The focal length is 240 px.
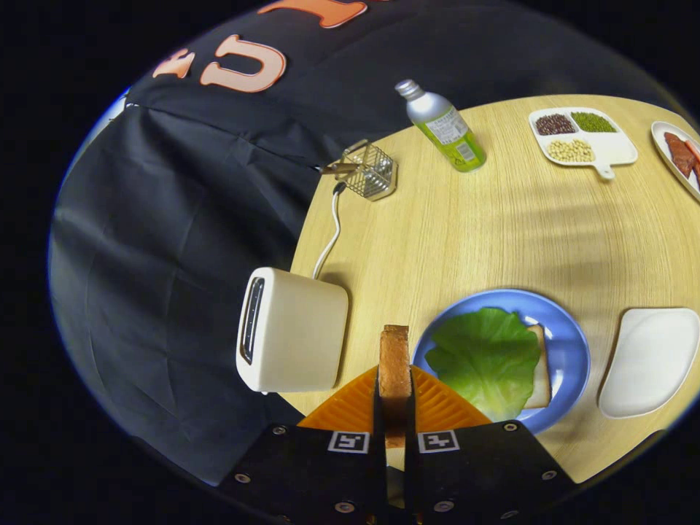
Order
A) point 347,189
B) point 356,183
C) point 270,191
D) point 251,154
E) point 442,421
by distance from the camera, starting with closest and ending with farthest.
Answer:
point 442,421
point 356,183
point 347,189
point 251,154
point 270,191

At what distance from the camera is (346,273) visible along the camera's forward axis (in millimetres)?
462

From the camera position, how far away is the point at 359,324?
388mm

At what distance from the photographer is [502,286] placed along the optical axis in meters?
0.232

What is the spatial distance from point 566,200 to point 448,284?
203mm

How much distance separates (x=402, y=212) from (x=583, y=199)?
0.295m

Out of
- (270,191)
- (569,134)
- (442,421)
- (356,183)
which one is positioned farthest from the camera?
(270,191)

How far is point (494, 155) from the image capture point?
0.971 feet

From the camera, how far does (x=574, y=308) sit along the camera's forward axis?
15.8 centimetres

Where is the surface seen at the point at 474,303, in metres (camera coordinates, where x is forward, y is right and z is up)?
(0.231, 0.134, -0.051)

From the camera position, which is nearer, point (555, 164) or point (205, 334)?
point (555, 164)

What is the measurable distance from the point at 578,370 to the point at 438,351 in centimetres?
16.0

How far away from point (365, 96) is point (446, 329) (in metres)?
0.679

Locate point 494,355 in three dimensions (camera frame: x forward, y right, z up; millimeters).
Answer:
(187, 138, -106)

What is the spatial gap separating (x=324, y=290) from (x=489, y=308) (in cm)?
25.5

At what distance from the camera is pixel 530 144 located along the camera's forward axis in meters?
0.247

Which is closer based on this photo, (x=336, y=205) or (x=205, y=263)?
(x=336, y=205)

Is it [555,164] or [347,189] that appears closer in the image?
[555,164]

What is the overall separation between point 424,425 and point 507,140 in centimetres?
43.8

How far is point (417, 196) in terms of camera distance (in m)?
0.394

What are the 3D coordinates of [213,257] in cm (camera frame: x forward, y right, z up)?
(79.9, -52.1, 2.6)

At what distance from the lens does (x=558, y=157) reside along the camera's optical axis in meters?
0.196

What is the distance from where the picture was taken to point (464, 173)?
0.331m
